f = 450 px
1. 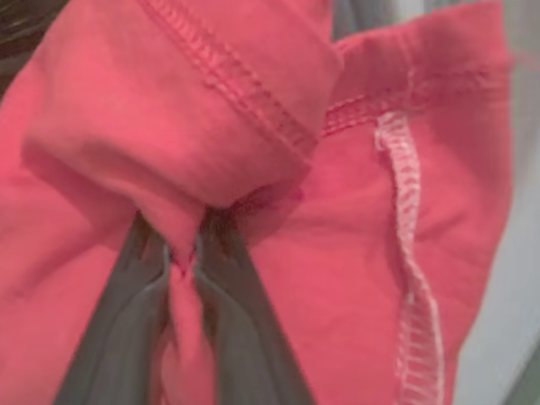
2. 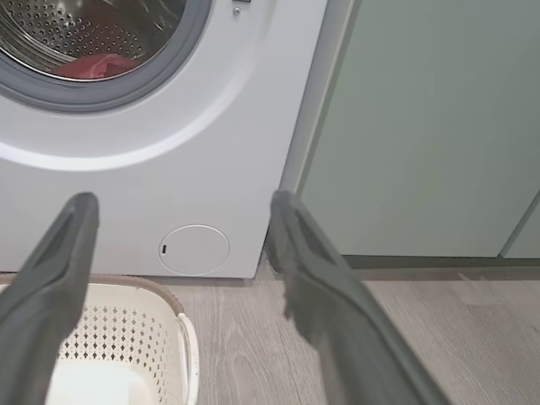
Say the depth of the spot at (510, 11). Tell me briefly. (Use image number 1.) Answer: Looks like 19.9 centimetres.
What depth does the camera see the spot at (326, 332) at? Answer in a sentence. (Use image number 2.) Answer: The spot at (326, 332) sits about 8.0 centimetres away.
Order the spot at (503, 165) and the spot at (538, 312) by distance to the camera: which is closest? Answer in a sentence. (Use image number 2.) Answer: The closer one is the spot at (503, 165).
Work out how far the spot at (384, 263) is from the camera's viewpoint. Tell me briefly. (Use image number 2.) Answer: Somewhere near 87.4 centimetres.
